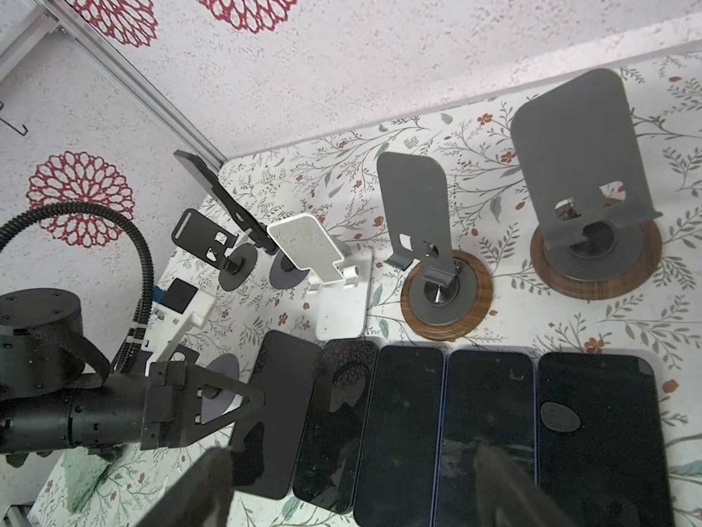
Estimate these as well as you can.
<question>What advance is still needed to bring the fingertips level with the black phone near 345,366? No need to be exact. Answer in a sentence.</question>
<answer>It's 9 inches.</answer>
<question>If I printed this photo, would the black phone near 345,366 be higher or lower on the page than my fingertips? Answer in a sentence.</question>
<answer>The black phone near 345,366 is higher in the photo.</answer>
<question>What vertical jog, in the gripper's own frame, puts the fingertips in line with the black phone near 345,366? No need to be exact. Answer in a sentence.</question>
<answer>It's 7 inches down.</answer>
